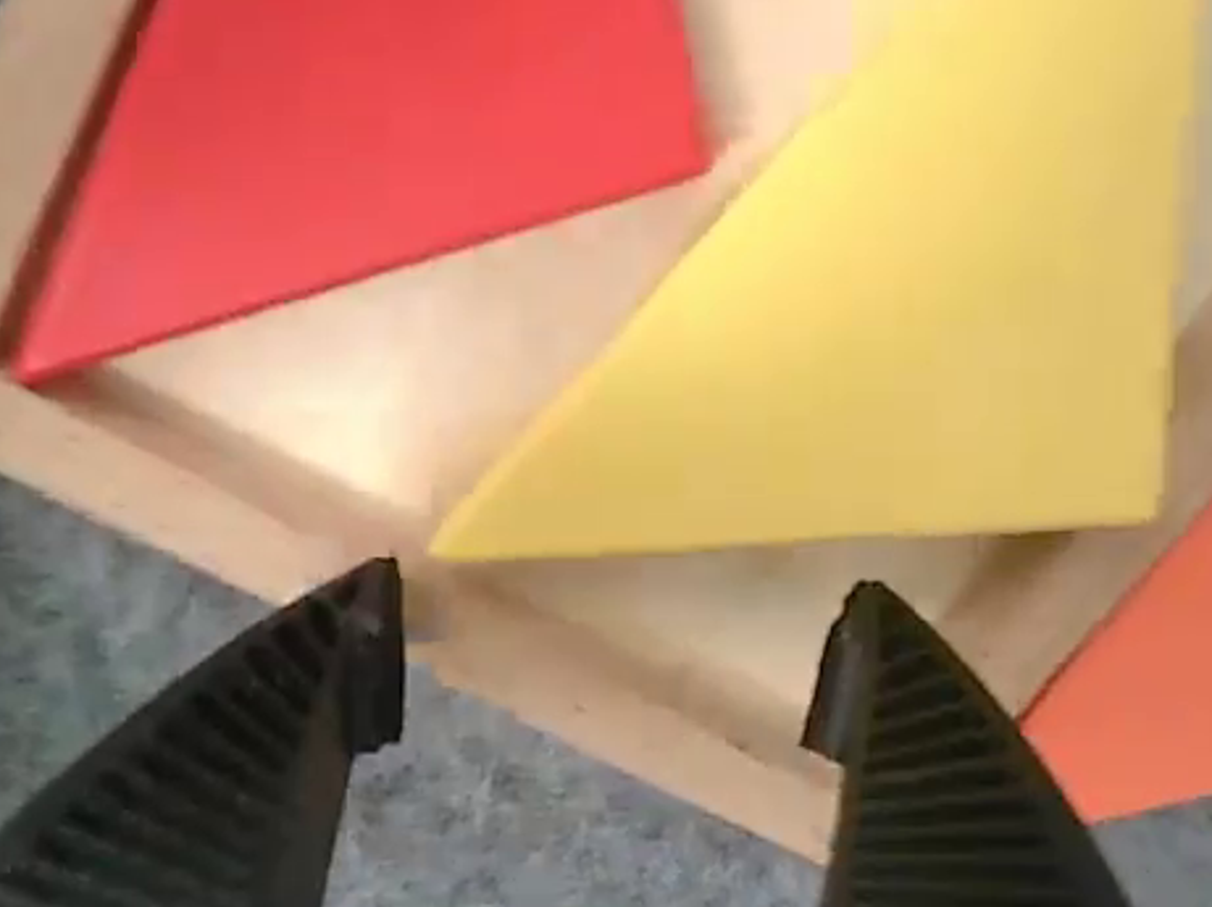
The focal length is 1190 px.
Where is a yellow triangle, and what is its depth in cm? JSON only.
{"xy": [921, 306], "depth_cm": 11.2}
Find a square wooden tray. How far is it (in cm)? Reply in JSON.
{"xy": [151, 450], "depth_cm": 12.0}
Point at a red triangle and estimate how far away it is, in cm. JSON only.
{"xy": [398, 43], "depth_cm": 10.6}
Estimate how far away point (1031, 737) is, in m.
0.129
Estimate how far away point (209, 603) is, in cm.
13.5
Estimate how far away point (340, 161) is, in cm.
11.0
